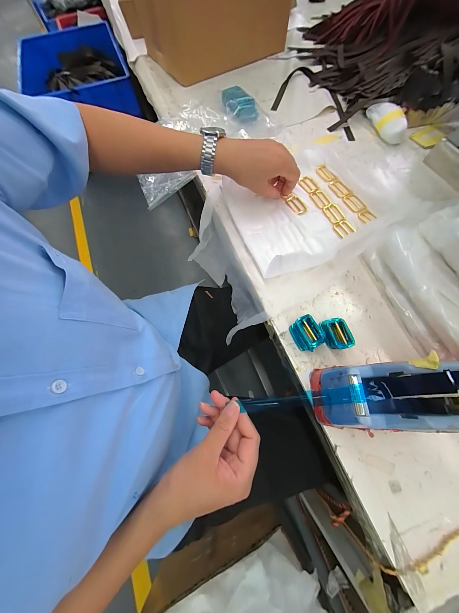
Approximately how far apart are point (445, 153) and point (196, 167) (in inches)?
19.80

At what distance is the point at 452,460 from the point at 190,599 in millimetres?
674

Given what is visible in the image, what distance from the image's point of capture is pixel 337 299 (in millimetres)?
368

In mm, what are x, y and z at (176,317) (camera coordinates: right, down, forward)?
(-108, 22, 446)

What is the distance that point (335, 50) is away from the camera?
2.128 ft

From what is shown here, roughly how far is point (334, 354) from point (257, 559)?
0.565m

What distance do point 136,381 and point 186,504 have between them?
0.450 ft

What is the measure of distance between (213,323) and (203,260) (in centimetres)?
15.6

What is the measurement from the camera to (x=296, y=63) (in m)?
0.632

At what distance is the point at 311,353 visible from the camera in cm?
33.5

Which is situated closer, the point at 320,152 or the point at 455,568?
the point at 455,568

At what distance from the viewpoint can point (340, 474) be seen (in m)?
0.286

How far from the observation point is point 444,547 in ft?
0.792

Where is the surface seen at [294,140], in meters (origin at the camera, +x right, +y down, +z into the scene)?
(0.151, -0.384, 0.505)

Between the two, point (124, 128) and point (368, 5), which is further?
point (368, 5)

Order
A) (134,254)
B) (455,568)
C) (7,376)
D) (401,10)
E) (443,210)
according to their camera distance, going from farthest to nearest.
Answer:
1. (134,254)
2. (401,10)
3. (443,210)
4. (455,568)
5. (7,376)

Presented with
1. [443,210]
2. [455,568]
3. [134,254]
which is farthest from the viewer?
[134,254]

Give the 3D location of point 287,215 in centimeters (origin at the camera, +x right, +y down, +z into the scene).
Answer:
(11.3, -17.8, 42.8)

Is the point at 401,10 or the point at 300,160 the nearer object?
the point at 300,160

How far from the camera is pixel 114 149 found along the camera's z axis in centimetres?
36.3

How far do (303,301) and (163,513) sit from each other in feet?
1.066

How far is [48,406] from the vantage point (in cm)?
16.9

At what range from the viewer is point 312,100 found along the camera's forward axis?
0.578m
